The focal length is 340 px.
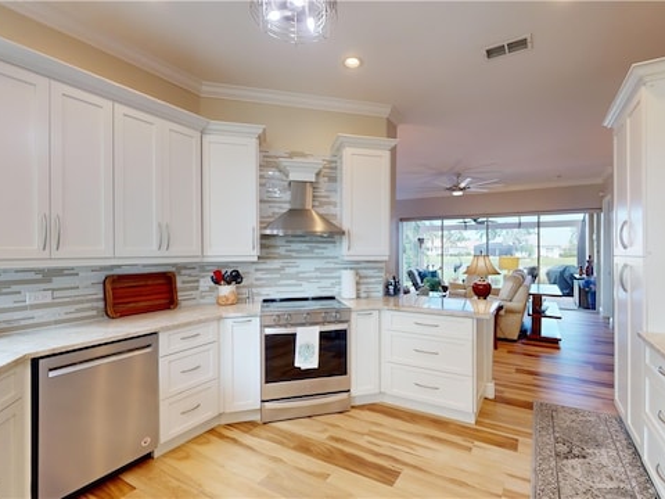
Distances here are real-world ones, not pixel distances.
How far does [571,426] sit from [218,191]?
341 cm

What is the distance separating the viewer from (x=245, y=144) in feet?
9.79

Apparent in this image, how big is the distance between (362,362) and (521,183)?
602 centimetres

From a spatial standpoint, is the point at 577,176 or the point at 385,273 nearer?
the point at 385,273

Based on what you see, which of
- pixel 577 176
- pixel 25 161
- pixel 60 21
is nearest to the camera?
pixel 25 161

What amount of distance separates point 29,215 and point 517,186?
7.86m

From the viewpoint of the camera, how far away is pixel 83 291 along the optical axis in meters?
2.49

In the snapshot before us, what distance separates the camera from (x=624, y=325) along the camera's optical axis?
2303 mm

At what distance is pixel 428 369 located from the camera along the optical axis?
277cm

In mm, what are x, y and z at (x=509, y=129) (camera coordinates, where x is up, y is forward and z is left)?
(1447, 3931, -2152)

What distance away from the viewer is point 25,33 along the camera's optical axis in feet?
7.40

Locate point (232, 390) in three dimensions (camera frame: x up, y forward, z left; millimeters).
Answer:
(-1108, 2736, 773)

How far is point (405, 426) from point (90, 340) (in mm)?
2197

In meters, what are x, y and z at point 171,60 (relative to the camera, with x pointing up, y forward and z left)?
(1.50, 2.80, 1.26)

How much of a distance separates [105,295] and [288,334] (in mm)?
1340

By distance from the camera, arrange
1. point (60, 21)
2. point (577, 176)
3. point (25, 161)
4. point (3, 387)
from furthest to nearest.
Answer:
1. point (577, 176)
2. point (60, 21)
3. point (25, 161)
4. point (3, 387)

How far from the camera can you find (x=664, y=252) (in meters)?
1.83

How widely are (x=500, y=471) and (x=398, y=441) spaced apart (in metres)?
0.69

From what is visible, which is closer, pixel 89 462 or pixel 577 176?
pixel 89 462

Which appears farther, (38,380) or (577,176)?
(577,176)

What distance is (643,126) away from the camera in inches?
74.3

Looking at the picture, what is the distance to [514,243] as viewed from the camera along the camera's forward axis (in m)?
8.74

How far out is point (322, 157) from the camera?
3.40m
